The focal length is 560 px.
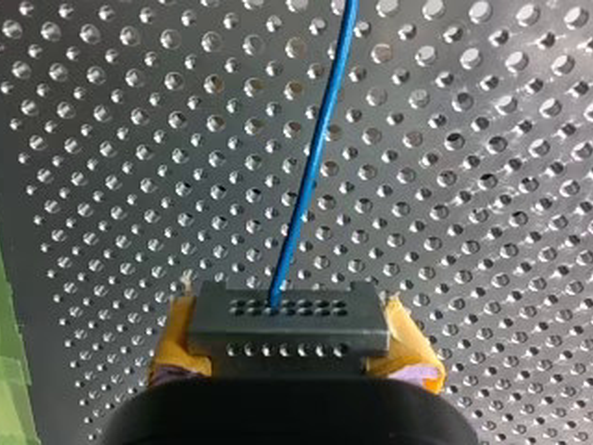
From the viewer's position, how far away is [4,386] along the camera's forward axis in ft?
1.37

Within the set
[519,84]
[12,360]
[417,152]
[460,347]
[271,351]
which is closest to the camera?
[271,351]

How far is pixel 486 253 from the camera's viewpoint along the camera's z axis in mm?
311

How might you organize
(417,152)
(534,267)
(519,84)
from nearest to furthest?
(519,84), (417,152), (534,267)

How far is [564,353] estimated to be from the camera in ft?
1.13

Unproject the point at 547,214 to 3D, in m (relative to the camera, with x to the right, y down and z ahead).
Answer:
(0.130, -0.004, 0.295)

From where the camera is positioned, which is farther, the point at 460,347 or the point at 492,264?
the point at 460,347

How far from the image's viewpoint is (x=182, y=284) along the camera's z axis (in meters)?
0.35

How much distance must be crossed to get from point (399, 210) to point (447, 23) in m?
0.10

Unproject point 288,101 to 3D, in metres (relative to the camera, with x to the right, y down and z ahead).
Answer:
(-0.004, -0.060, 0.278)

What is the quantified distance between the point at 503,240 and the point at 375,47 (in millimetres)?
126

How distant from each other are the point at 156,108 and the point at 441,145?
0.479 feet

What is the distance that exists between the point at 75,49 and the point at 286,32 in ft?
0.35

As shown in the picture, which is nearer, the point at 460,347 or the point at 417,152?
the point at 417,152

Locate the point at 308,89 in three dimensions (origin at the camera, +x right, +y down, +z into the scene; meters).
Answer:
(0.006, -0.064, 0.274)

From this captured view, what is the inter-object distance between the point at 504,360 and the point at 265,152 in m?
0.20

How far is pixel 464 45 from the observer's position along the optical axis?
0.842ft

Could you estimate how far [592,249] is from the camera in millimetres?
303

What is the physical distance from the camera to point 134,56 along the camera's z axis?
0.27 meters

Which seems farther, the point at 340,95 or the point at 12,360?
the point at 12,360

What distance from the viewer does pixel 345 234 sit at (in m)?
0.32

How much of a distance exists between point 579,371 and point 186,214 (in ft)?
0.85

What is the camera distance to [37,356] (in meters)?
0.40
